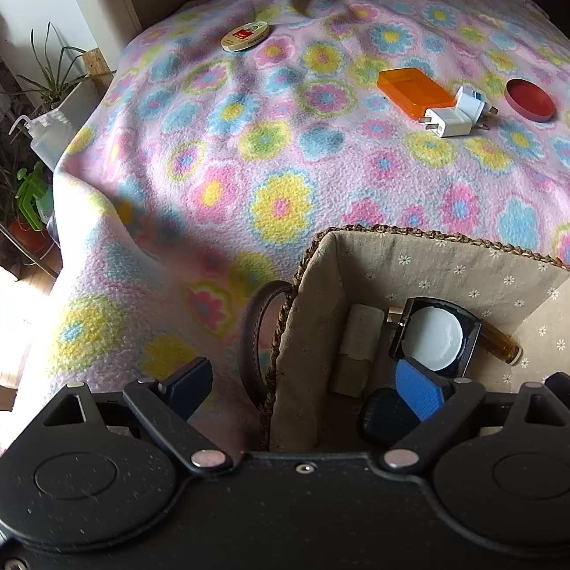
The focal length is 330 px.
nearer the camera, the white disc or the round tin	white disc
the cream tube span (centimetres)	8.0
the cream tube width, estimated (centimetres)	3.1
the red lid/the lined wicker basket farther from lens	red lid
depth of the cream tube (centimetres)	26.9
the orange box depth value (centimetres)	29.4
